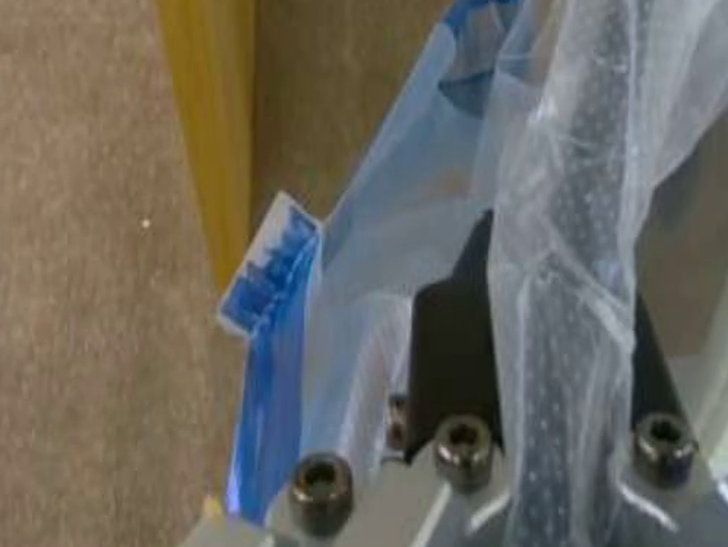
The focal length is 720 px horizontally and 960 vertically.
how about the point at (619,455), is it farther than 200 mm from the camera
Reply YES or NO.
NO
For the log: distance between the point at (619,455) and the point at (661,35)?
55 mm
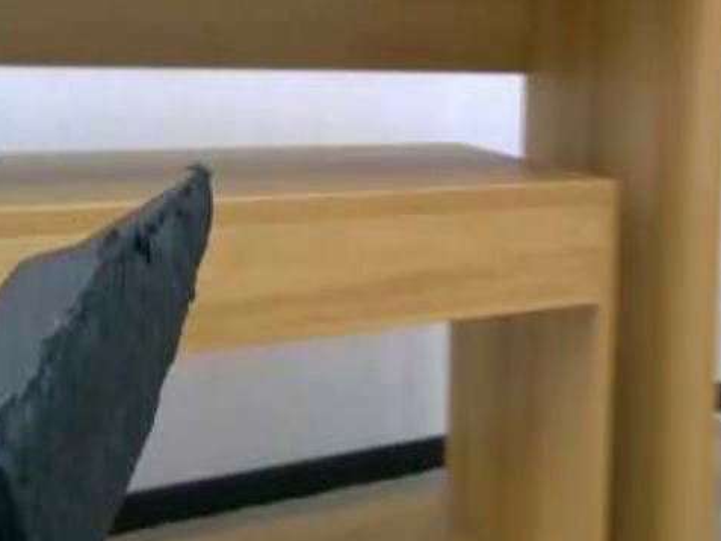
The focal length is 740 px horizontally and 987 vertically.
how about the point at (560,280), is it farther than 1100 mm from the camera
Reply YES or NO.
NO
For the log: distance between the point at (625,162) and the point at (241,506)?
772 mm
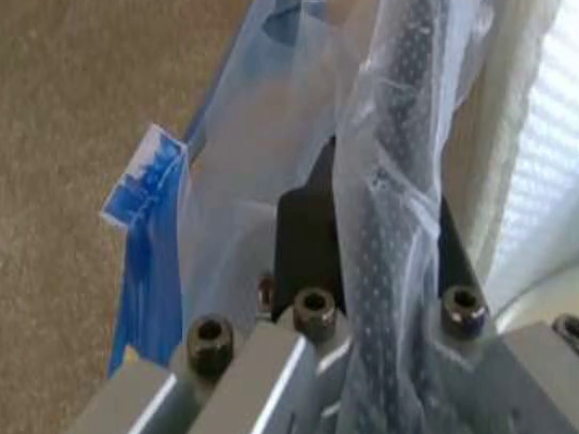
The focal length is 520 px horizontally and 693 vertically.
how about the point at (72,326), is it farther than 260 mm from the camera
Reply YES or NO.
YES
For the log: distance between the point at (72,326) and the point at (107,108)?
153 mm
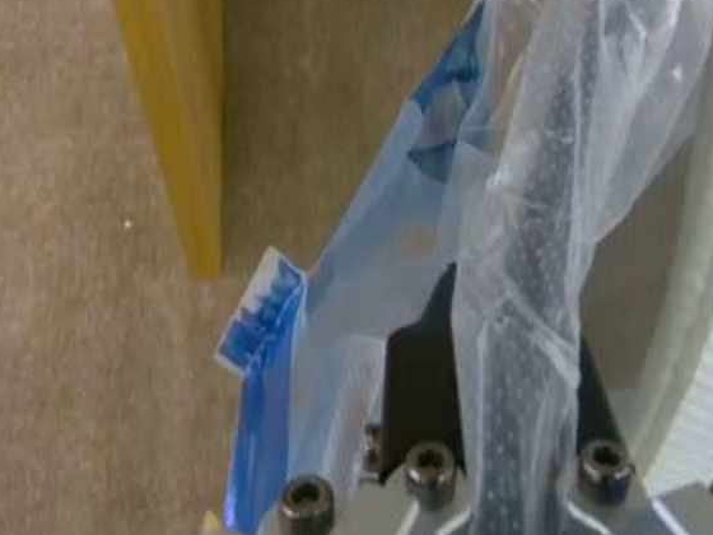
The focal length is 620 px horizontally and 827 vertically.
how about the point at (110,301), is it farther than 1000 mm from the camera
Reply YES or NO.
NO
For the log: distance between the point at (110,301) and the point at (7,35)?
243 mm
